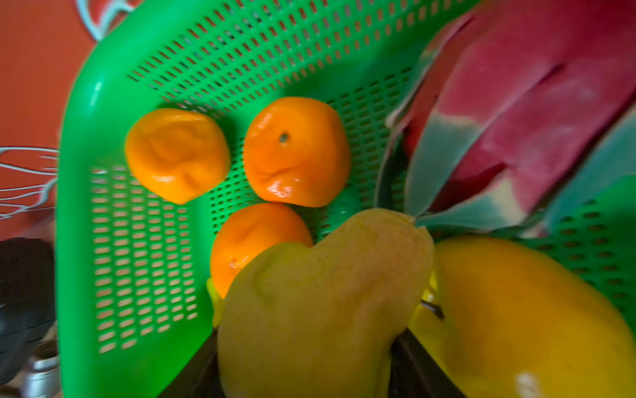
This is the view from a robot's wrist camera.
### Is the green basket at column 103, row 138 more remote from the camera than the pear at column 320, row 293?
yes

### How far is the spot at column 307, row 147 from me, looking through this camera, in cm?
I'd say 13.8cm.

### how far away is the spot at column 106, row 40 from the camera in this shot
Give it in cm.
14.9cm, roughly.

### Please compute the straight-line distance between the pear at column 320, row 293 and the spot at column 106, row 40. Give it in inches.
Straight line: 8.0in.

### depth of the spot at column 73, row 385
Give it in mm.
Around 147mm.

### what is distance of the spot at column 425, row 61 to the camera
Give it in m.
Around 0.105m.

